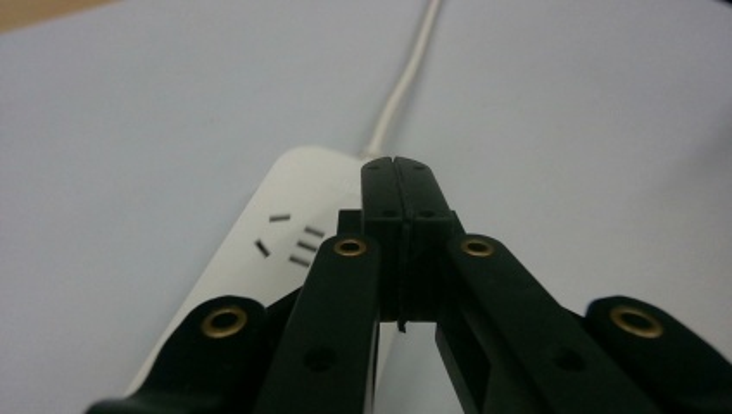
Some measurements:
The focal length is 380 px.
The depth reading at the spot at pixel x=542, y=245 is 18.7 centimetres.
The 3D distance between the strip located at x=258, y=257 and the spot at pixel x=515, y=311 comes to 10.1 centimetres.
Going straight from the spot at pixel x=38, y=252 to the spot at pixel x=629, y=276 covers 27.2 centimetres.
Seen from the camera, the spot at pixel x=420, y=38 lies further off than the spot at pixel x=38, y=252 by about 11.4 centimetres.
